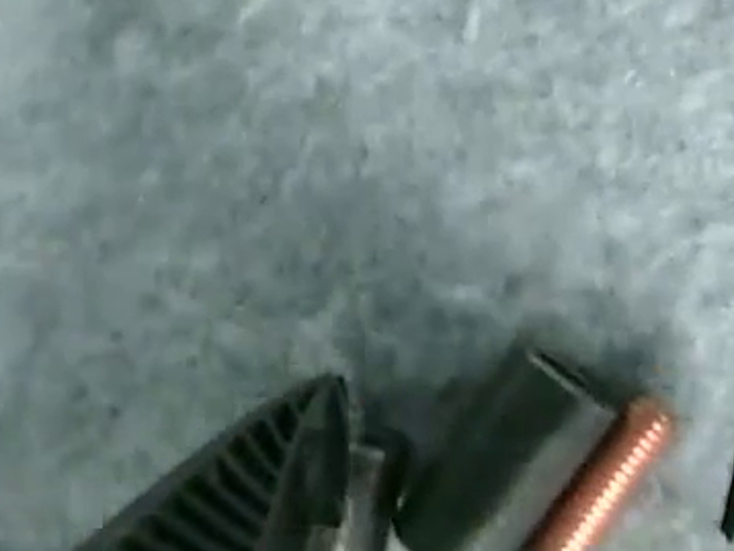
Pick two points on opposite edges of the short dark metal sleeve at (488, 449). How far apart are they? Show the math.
True span ~ 1.9 cm
Edges: (450, 420), (553, 498)
Apparent span = sqrt((553 - 450)**2 + (498 - 420)**2) = 129 px
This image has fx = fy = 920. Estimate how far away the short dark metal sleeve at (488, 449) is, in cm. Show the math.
Depth = focal length * true span / apparent span = 920 * 1.9 / 129 = 13.6 cm
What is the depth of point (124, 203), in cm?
15.9
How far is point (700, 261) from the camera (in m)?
0.138
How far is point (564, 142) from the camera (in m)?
0.143
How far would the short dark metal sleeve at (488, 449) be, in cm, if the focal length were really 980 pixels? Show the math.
Depth = focal length * true span / apparent span = 980 * 1.9 / 129 = 14.4 cm
